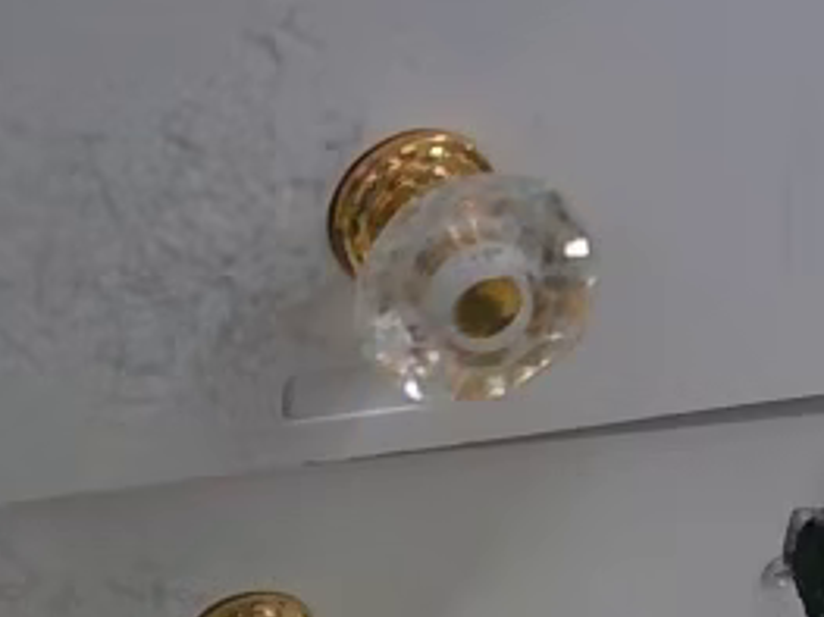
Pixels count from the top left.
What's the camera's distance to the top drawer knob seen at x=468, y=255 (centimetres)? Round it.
9 cm.
